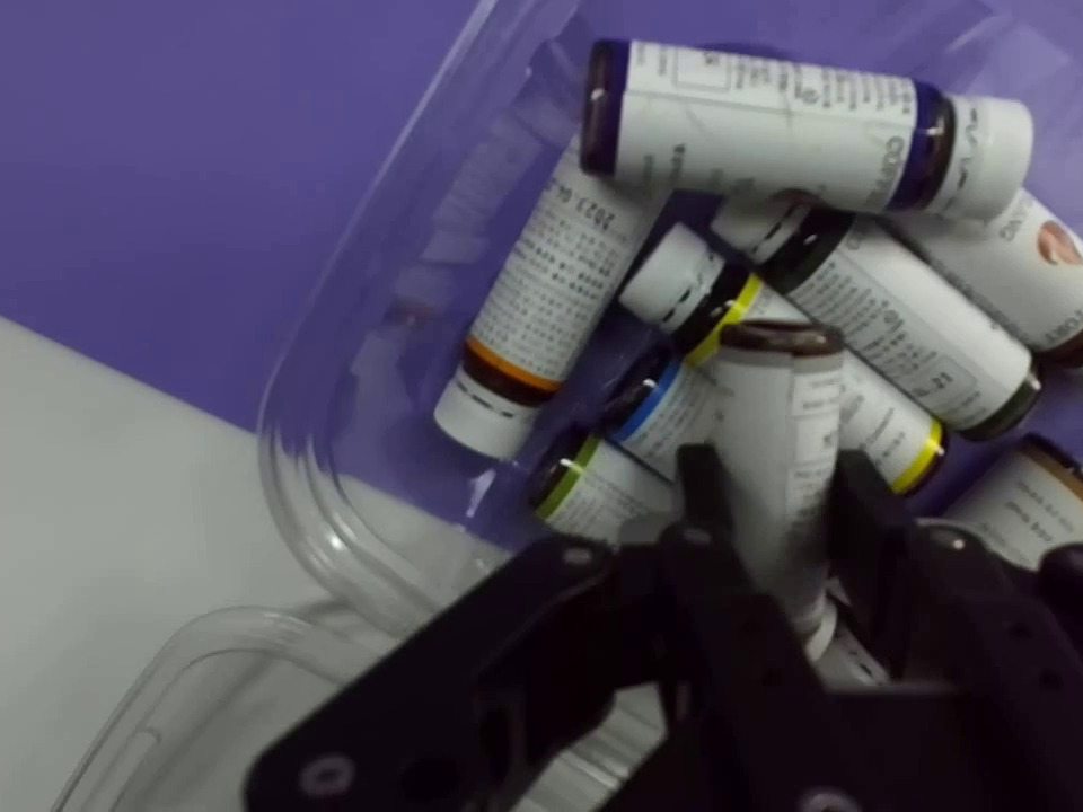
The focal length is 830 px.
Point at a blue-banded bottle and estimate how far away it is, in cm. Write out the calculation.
Location: (793, 130)
Endpoints: (584, 106), (1027, 162)
Apparent size = √((1027 - 584)² + (162 - 106)²) = 447 px
True size ≈ 7.8 cm
Depth = focal length · true size / apparent size = 830 · 7.8 / 447 = 14.5 cm
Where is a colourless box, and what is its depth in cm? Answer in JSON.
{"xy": [290, 484], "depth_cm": 20.7}
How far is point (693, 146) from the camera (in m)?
0.142
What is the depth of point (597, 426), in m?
0.191
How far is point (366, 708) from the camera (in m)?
0.089
